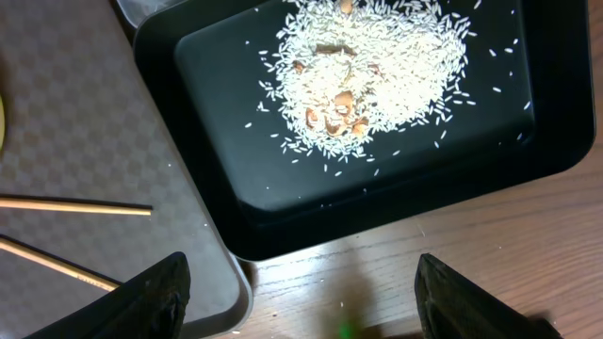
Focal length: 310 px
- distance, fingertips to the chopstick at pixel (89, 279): 298 mm
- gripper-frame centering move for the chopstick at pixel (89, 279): left 207 mm, then down 152 mm
